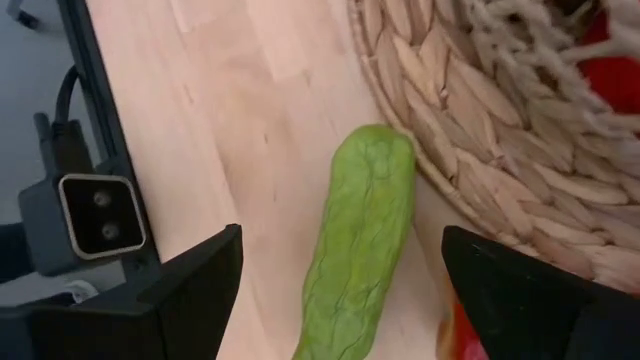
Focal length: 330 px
What's the camera depth reading for the point at column 66, row 109 in centimeters? A rough figure will do. Answer in JSON.
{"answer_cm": 18}
Checking: how far is the point at column 66, row 109 from the point at column 257, row 116 in centimeters? A rough figure will do. Answer in JSON.
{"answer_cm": 11}
Work out how far the point at column 315, row 270 is from the point at column 231, row 43. [centimeters] A rough figure will do. Answer in JSON.
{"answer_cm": 14}
In terms of depth, which comes first from the camera: the point at column 231, row 43 or the point at column 315, row 270? Answer in JSON.
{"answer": "point at column 315, row 270"}
If I'm looking through this camera, how far away is the point at column 414, row 90 in centimeters? A rough figure will do. Answer in JSON.
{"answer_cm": 17}
Range to the point at column 241, row 217 in centimeters? A rough figure will do. Answer in JSON.
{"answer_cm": 19}
quick q: the point at column 234, row 38 under 39 cm from the cam? Answer in JSON.
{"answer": true}
